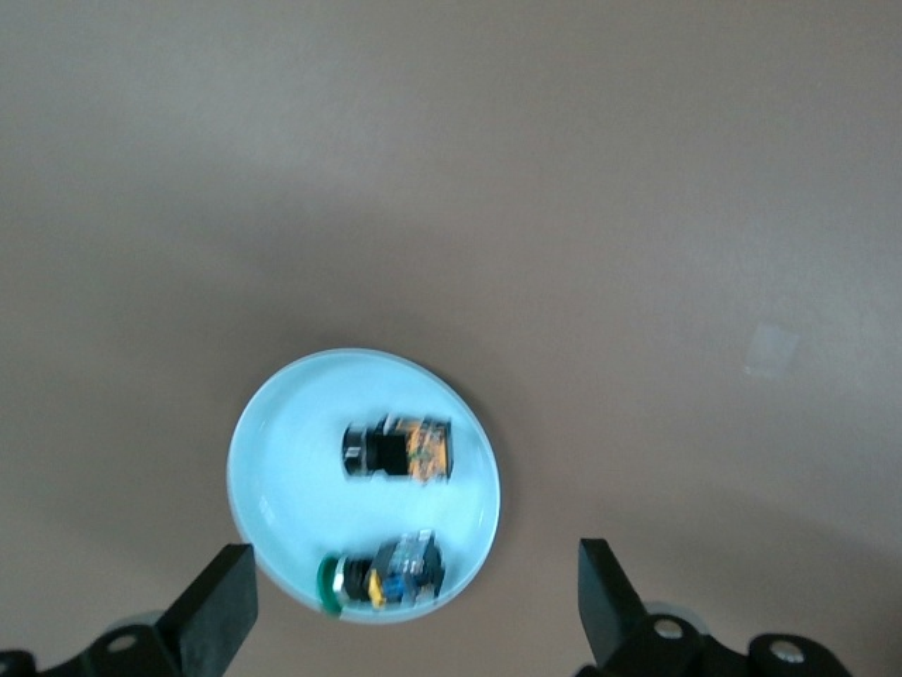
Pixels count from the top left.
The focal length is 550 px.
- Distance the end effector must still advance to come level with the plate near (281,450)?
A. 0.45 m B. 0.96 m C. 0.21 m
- C.
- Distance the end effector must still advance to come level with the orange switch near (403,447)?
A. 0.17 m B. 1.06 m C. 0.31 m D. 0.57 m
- A.
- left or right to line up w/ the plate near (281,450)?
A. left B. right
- A.
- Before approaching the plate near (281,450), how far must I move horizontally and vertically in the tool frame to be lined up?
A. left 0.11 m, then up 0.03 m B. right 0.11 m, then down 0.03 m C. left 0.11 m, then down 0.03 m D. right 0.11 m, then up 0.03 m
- C.
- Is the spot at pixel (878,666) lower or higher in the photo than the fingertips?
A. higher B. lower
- B.
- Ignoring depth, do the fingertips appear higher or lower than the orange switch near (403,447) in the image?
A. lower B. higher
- A.
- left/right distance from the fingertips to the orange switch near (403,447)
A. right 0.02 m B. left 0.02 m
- B.
